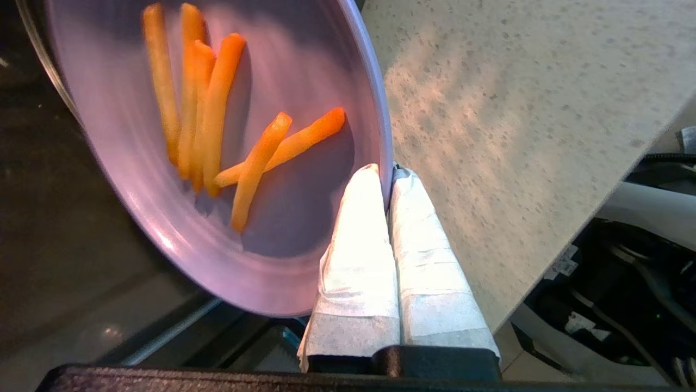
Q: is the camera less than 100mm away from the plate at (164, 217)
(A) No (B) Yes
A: (A)
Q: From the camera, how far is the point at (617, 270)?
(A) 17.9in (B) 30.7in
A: (B)
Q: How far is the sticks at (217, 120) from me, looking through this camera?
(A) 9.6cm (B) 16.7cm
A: (B)
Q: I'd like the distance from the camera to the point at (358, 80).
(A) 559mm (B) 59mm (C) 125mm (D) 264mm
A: (C)
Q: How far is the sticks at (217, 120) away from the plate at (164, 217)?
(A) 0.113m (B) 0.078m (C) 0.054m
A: (B)
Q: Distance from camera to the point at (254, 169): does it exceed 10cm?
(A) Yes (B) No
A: (A)
